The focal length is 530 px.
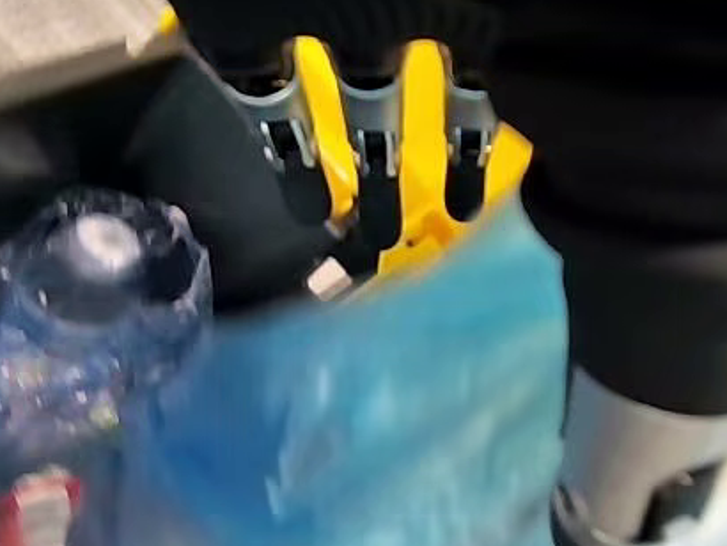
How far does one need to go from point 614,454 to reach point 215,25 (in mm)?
88

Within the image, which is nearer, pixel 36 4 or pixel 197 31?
pixel 197 31

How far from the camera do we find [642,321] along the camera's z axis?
0.063m

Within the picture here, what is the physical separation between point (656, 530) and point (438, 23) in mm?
86

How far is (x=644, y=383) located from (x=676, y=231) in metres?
0.024

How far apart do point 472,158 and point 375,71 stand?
40 millimetres

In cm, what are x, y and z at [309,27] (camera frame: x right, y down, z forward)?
(-0.7, -3.3, 7.8)

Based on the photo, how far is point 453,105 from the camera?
0.143 meters

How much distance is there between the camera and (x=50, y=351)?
0.267 m

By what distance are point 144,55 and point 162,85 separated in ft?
0.077

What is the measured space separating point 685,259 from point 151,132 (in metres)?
0.266

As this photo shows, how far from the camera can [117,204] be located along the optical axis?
11.29 inches

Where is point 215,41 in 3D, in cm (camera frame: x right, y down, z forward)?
(-2.1, -3.4, 8.7)

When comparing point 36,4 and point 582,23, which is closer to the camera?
point 582,23

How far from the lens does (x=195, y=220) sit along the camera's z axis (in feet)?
0.960

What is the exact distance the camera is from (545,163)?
0.063 meters

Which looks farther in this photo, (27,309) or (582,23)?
(27,309)

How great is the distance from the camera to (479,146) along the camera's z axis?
0.155 metres

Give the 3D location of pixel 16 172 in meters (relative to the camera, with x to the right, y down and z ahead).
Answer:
(-0.130, -0.037, 0.229)

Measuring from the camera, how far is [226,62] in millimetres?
99

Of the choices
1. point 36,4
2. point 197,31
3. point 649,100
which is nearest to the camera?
point 649,100

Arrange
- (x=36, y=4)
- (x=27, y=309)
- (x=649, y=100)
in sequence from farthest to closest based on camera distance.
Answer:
(x=36, y=4) → (x=27, y=309) → (x=649, y=100)

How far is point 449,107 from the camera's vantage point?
14.4cm
